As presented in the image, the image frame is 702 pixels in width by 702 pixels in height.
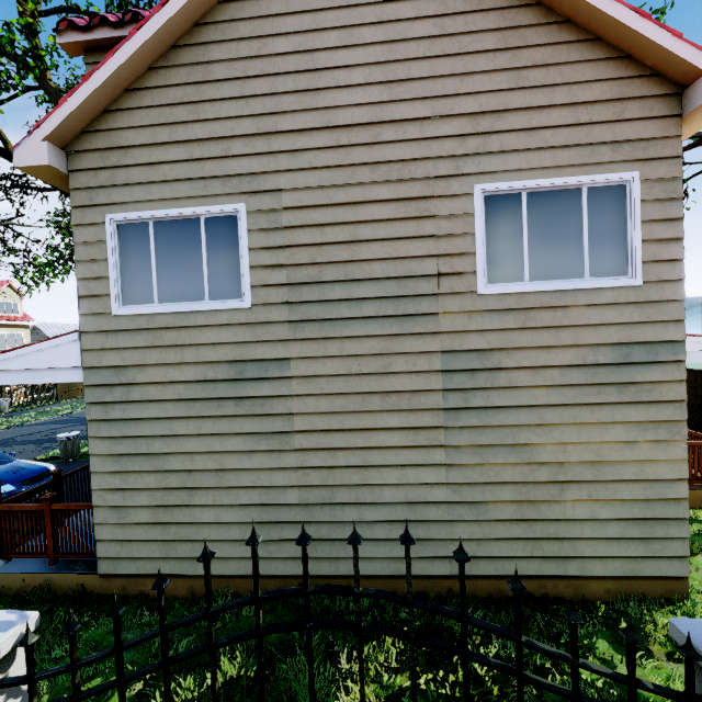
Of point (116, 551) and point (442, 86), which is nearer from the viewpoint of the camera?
point (442, 86)

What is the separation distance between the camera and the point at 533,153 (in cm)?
443

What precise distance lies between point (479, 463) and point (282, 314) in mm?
3288

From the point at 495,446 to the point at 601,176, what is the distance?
3.66 meters

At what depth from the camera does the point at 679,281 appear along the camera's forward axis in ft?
14.3

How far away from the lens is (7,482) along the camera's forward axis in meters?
8.11

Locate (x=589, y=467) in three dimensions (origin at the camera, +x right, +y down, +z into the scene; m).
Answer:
(3.07, 1.50, 4.52)

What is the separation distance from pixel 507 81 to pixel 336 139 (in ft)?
7.39

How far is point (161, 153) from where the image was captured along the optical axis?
4.79 m

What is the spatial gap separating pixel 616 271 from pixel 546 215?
113 cm

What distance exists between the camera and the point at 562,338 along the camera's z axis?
448cm

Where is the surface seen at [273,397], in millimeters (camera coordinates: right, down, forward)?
(-1058, 638, 4801)

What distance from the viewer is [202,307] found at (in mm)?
4816

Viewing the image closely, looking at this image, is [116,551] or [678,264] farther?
[116,551]

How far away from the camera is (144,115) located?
478 cm

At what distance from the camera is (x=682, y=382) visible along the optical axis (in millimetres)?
4398

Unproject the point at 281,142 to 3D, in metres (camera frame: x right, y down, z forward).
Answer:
(-0.92, -2.77, 4.66)

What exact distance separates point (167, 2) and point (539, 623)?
9057 mm

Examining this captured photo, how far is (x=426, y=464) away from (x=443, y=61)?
17.1ft

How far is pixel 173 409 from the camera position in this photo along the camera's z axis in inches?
193
